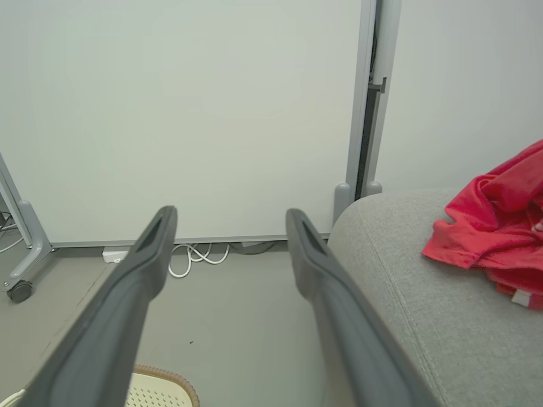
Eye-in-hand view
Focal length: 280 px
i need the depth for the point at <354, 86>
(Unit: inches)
25.6 in.
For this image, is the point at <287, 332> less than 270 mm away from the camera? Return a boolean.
False
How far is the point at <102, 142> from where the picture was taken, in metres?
0.671 m.
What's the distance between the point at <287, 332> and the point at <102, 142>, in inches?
26.2 in.
